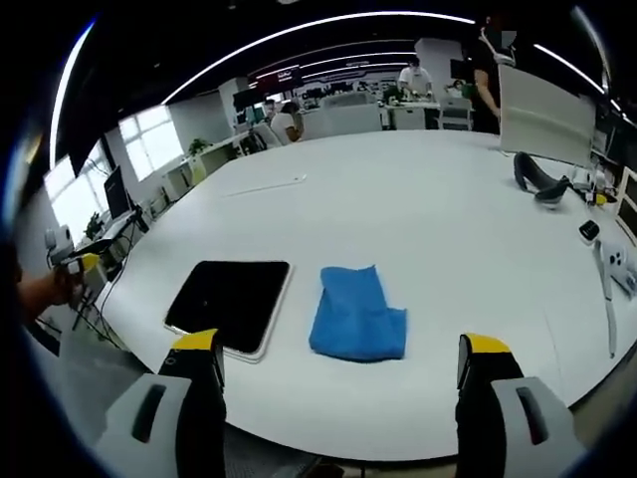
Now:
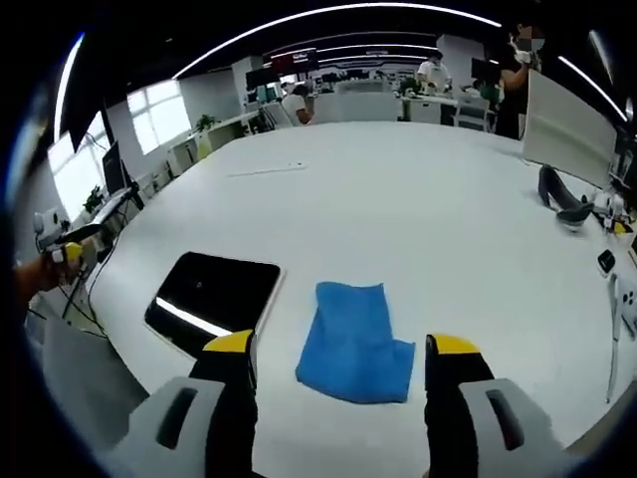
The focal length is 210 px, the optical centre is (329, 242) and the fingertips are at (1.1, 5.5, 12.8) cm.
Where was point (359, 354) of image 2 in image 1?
[361, 322]
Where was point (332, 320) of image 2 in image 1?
[337, 296]
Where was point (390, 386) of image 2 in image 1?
[389, 346]
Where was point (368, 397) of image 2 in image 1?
[371, 356]
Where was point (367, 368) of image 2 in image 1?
[368, 333]
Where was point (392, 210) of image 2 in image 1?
[381, 209]
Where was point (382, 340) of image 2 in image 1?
[379, 309]
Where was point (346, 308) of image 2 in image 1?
[348, 286]
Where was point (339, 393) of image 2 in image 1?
[347, 355]
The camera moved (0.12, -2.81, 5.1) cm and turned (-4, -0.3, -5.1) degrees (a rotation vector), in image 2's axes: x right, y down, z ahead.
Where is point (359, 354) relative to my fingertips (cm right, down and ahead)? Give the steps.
Same point in image 1: (361, 322)
Lens distortion: too large to triangulate
Depth by eye ≈ 16.8 cm
Right of the camera ≈ 2.7 cm
Down from the camera ≈ 10.0 cm
Offset = (right, down, depth) - fingertips = (2.7, 10.0, 16.8) - (1.1, 5.5, 12.8) = (1.6, 4.5, 4.0) cm
If I closed now, would that point be between the fingertips? no
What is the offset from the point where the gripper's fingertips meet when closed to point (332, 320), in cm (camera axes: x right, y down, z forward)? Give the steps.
Same point in image 1: (337, 296)
Lens distortion: small
Corrected for the turn = (337, 296) rotated by (4, 0.3, 5.1) degrees = (334, 281)
Parallax in y = 281 - 320 = -39 px
Pixels from centre = 281 - 242 = 39 px
Depth = (focal length * move down - pixels from centre * move ahead) / parallax = (210 * (-2.81) - 39 * 5.1) / (-39) = (-590.1 - 198.9) / (-39) = -789 / (-39) = 20.2 cm
Right of the camera ≈ 0.3 cm
Down from the camera ≈ 7.9 cm
Offset = (right, down, depth) - fingertips = (0.3, 7.9, 20.2) - (1.1, 5.5, 12.8) = (-0.8, 2.4, 7.4) cm
If I closed now, would that point be between the fingertips? no
